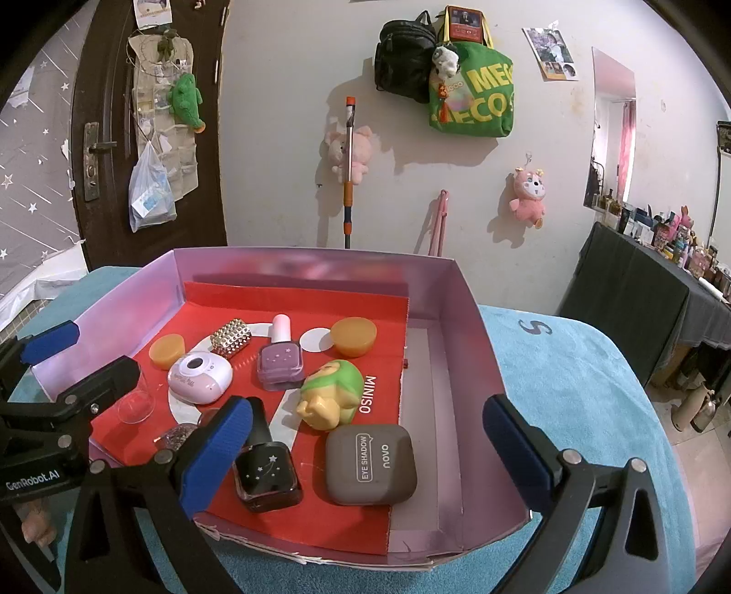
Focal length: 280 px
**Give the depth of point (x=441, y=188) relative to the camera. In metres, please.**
Looks like 1.046 m.

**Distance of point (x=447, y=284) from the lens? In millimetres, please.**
Close to 251 mm.

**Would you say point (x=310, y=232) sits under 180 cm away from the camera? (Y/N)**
Y

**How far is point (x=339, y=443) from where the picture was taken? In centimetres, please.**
Its depth is about 14.1 cm.

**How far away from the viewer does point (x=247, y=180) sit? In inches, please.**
44.7 in from the camera.

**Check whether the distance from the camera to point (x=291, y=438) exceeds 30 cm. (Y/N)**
N

